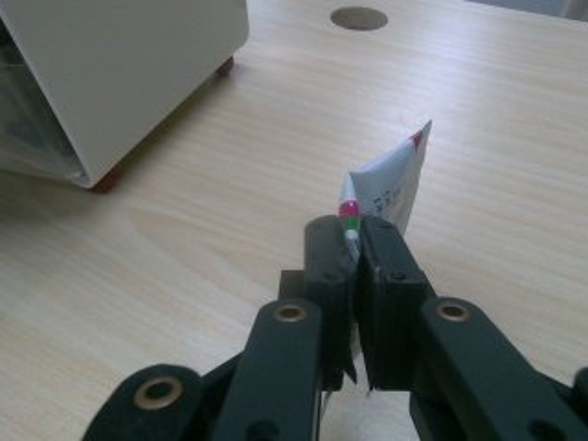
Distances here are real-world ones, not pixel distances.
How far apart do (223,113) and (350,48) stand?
0.119 meters

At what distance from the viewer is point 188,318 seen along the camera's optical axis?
16.0 centimetres

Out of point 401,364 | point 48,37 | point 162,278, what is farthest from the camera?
point 162,278

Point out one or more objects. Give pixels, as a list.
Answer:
- packet [392, 184]

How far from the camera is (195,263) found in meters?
0.177

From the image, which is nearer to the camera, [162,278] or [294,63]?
[162,278]

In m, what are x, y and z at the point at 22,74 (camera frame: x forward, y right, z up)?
(0.142, -0.095, 0.051)

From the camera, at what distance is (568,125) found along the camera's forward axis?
0.239 meters

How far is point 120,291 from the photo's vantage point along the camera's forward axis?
0.168m

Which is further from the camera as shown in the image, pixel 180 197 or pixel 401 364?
pixel 180 197

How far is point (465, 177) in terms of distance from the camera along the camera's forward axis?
210 millimetres

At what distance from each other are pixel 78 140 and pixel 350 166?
5.08 inches

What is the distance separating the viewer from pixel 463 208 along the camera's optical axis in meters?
0.196

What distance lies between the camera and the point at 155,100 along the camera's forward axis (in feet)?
0.666

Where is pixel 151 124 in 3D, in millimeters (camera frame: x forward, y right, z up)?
(206, -72, 49)

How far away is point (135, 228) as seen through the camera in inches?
7.44

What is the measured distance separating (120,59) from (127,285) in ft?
0.317

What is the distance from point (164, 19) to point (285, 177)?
95 millimetres
